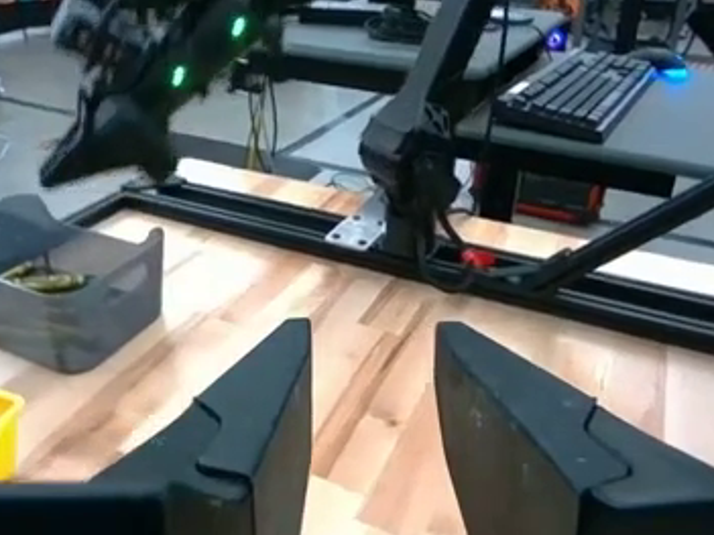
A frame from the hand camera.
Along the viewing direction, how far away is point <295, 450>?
0.080 m.
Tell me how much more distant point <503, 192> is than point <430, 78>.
0.817 m.
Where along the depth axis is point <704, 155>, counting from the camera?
0.879 m.
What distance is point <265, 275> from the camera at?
0.691 m.
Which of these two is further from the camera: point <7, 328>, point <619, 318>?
Point <619, 318>.
